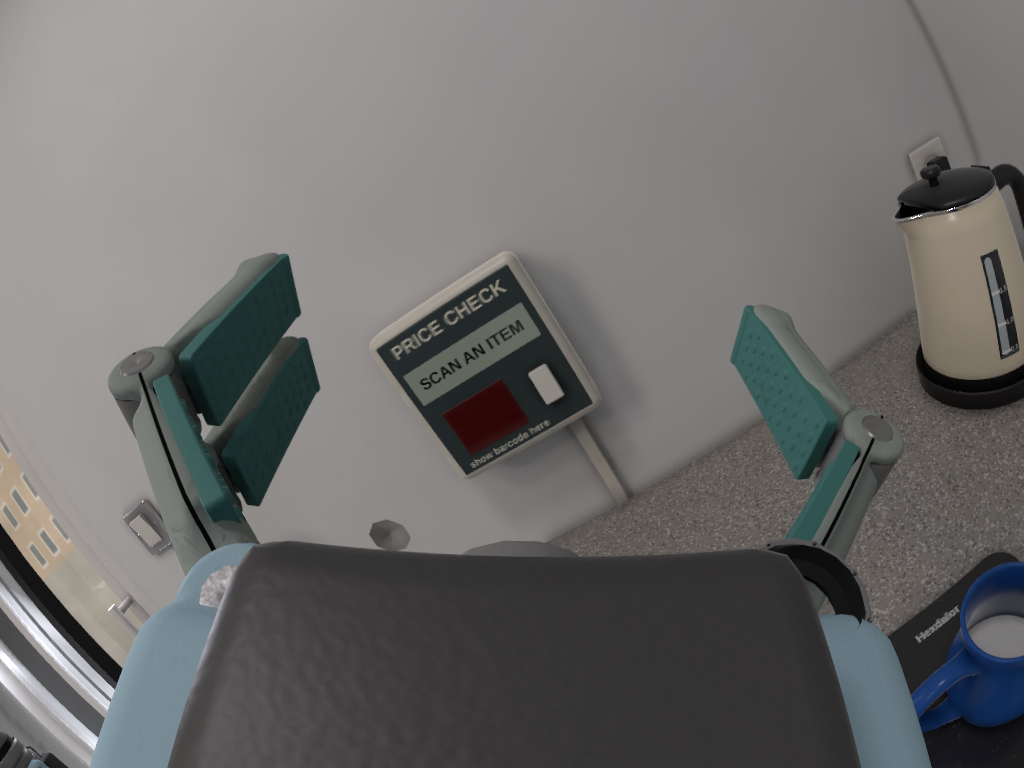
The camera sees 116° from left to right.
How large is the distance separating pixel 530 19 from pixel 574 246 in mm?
278

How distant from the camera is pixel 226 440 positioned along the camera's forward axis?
0.103 m

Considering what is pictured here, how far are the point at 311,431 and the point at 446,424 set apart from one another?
205 millimetres

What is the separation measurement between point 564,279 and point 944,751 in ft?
1.864

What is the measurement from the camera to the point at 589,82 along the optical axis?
496 millimetres

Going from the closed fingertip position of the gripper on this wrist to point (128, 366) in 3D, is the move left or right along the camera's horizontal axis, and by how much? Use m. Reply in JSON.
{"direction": "left", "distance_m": 0.075}

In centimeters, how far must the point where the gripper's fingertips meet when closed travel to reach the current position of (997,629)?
34.1

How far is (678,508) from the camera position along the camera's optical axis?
57.6cm

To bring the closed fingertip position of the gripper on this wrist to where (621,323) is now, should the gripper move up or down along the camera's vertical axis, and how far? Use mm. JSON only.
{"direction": "up", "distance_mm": 56}

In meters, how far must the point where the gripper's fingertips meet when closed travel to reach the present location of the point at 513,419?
0.423

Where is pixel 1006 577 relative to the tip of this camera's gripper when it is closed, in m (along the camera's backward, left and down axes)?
(-0.033, -0.267, 0.121)

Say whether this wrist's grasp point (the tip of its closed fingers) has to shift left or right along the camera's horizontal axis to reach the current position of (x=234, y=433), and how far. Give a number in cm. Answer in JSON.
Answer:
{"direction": "left", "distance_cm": 6.6}

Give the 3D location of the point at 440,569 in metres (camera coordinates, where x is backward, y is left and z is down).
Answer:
(-0.023, 0.003, 0.009)

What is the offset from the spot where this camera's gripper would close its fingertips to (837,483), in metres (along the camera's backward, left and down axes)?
(0.058, -0.055, 0.033)

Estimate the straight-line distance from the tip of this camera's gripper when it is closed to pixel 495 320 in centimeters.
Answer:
39.0

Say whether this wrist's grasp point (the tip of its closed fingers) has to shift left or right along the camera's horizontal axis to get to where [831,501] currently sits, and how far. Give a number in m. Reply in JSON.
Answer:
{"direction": "right", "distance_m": 0.051}

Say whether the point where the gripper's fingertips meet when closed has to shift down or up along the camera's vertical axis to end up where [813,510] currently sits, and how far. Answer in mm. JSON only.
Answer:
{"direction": "down", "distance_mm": 36}

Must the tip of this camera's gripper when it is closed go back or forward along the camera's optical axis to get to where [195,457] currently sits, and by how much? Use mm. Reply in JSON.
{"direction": "back", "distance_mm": 71}

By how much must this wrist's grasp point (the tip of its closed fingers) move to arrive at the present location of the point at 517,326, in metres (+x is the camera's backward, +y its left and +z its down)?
(-0.388, -0.003, -0.044)

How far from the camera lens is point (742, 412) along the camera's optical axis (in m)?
0.622
